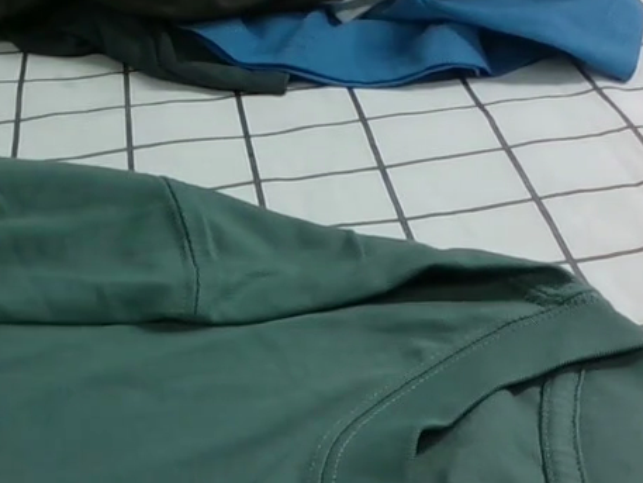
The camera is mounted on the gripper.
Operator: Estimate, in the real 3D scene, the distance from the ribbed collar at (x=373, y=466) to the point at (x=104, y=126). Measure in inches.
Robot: It comes to 9.8 inches.
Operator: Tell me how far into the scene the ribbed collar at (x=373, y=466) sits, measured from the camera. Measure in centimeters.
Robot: I'd say 34.9 centimeters.
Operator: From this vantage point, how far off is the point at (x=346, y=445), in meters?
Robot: It's roughly 0.356 meters from the lens.
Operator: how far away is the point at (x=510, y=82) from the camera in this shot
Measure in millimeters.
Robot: Close to 563 millimeters.
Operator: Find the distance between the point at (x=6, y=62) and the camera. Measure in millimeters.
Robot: Roughly 606 millimeters.
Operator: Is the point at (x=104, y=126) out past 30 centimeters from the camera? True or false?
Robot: True.
